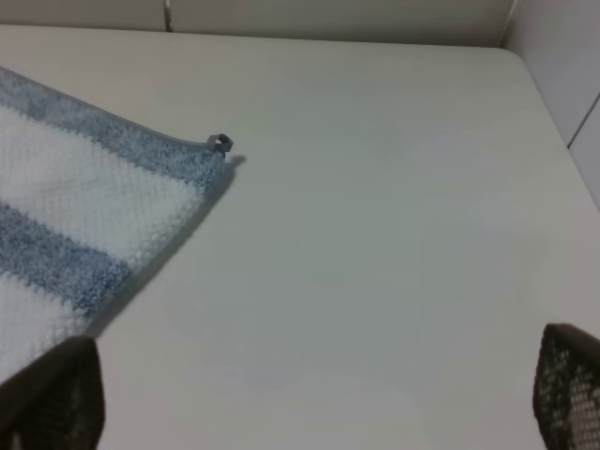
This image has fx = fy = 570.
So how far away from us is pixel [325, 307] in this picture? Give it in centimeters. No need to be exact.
Around 43 centimeters.
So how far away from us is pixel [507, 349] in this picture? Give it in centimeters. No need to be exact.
Around 43 centimeters.
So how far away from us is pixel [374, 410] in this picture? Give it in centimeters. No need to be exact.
Around 39 centimeters.
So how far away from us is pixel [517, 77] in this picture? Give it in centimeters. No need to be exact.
Around 65 centimeters.
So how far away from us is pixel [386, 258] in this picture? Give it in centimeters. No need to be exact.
Around 47 centimeters.
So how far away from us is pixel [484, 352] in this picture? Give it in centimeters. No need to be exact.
Around 42 centimeters.
